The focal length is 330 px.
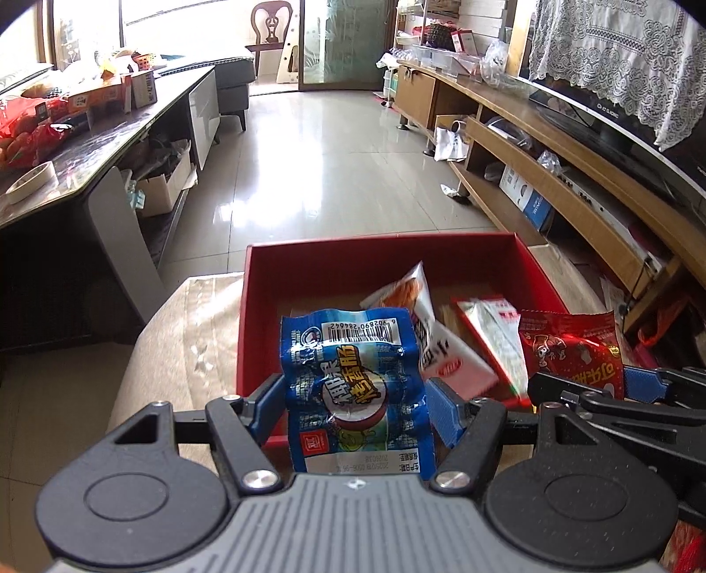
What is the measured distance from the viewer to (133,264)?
16.04 inches

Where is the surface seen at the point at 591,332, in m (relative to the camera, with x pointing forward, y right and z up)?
(0.153, 0.136, -0.015)

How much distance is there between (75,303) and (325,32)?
102.07 inches

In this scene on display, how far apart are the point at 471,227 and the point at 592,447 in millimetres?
955

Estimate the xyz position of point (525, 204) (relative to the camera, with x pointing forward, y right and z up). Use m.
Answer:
(0.768, 0.456, 0.272)

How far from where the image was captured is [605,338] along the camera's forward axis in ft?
0.489

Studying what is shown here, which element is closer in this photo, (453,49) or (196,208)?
(196,208)

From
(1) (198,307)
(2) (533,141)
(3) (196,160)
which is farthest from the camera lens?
(3) (196,160)

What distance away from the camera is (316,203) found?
964 mm

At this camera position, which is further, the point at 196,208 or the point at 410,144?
the point at 410,144

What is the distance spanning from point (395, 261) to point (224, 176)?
1.006 metres

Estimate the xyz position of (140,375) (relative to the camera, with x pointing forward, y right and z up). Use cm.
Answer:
(26.0, -20.5, -6.7)

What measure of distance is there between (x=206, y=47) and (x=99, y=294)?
330.6 centimetres

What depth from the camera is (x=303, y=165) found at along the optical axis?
1155 millimetres

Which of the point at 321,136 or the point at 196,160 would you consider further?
the point at 321,136

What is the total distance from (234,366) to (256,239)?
24.25 inches

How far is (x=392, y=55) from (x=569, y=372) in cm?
200.2

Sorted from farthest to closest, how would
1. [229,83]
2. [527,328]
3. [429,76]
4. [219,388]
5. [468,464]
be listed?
1. [229,83]
2. [429,76]
3. [219,388]
4. [527,328]
5. [468,464]

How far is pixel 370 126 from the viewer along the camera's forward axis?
1.538 meters

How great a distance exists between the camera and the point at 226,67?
1116mm

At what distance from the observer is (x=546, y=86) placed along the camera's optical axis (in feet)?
2.217

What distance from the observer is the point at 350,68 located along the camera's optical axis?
215.7 cm

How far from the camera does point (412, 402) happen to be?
0.140 metres
